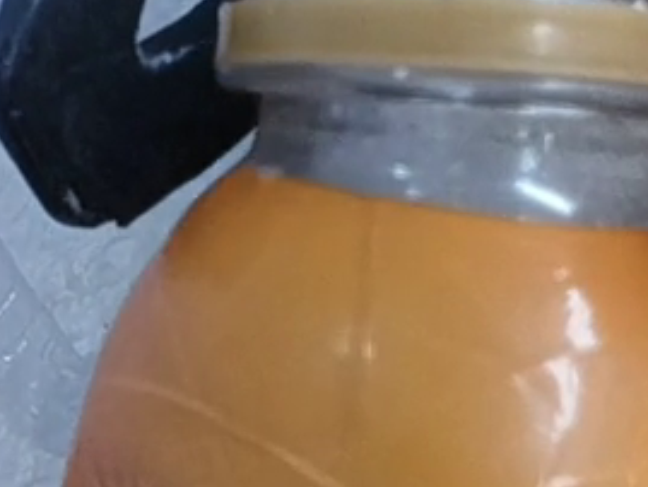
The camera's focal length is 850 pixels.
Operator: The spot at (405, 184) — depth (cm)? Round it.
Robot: 6 centimeters
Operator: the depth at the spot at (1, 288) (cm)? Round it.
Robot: 42 centimeters
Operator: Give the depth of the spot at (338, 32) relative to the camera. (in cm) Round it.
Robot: 6 centimeters
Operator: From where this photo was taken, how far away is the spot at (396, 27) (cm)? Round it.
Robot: 6 centimeters
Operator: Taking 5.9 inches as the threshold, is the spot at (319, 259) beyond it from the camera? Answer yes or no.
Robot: no
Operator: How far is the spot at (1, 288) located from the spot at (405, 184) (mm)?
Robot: 403 millimeters
